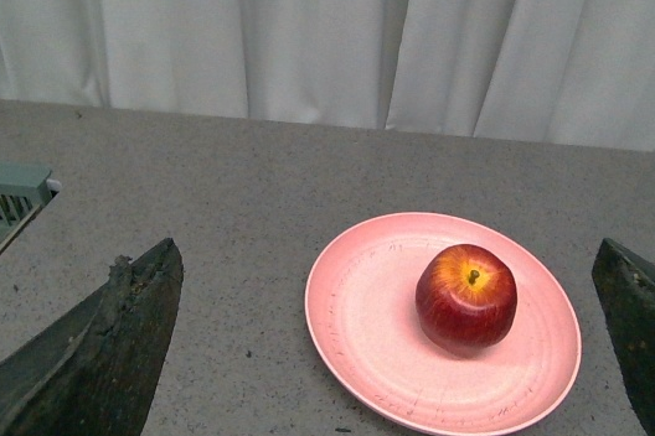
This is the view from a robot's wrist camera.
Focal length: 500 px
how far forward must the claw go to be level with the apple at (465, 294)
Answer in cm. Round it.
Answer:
19
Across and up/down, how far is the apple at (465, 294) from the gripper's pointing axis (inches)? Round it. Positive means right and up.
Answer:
(+3, -8)
